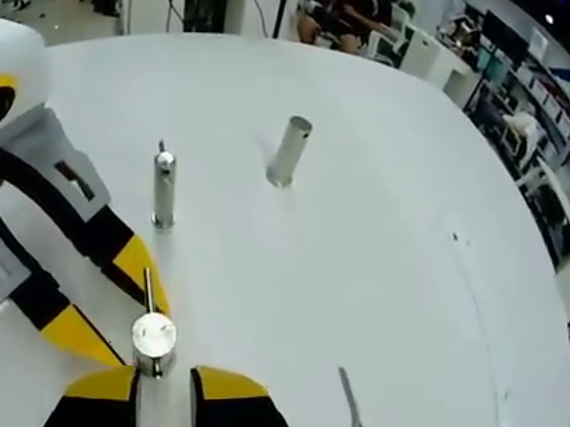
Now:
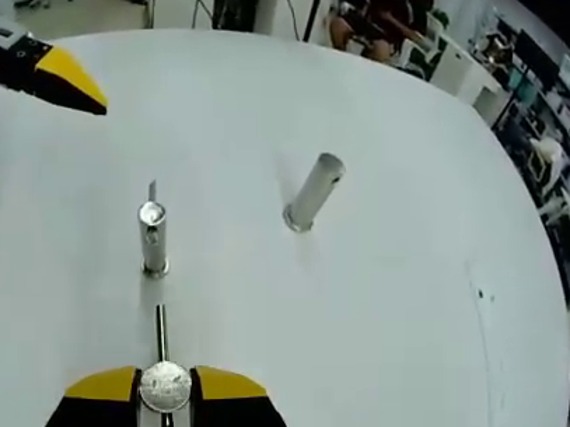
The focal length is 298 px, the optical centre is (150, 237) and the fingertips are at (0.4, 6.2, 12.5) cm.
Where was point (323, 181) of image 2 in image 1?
[295, 138]
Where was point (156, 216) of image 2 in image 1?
[169, 160]
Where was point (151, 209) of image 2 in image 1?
[165, 155]
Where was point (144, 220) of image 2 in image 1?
[160, 164]
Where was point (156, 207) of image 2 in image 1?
[168, 155]
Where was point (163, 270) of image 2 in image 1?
[171, 220]
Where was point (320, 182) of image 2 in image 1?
[293, 140]
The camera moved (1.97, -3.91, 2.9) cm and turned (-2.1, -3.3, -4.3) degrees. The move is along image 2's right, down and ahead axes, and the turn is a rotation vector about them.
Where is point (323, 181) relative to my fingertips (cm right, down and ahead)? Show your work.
Match in image 1: (295, 138)
Lens distortion: too large to triangulate
Depth by eye ~ 16.4 cm
Right of the camera ~ 10.9 cm
Down from the camera ~ -3.5 cm
Offset = (right, down, depth) - fingertips = (10.9, -3.5, 16.4) - (0.4, 6.2, 12.5) = (10.5, -9.7, 3.9) cm
Is that point where the fingertips would close? no
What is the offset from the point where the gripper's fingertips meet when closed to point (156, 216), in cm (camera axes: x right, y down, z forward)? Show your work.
Match in image 1: (169, 160)
Lens distortion: small
Without the rotation = (169, 160) rotated by (2.1, 3.3, 4.3) degrees = (193, 150)
Shift in y = 150 - 216 = -66 px
Pixels from centre = 150 - 237 = -87 px
Depth = (focal length * move down - pixels from centre * move ahead) / shift = (298 * (-3.91) - (-87) * 2.9) / (-66) = (-1165.18 - (-252.3)) / (-66) = -912.88 / (-66) = 13.8 cm
Right of the camera = (x - centre x) * depth / focal length = (156 - 150) * 13.8 / 298 = 0.3 cm
Down from the camera = (y - centre y) * depth / focal length = (216 - 237) * 13.8 / 298 = -1.0 cm
Offset = (right, down, depth) - fingertips = (0.3, -1.0, 13.8) - (0.4, 6.2, 12.5) = (-0.1, -7.2, 1.3) cm
Is that point where the fingertips would close? no
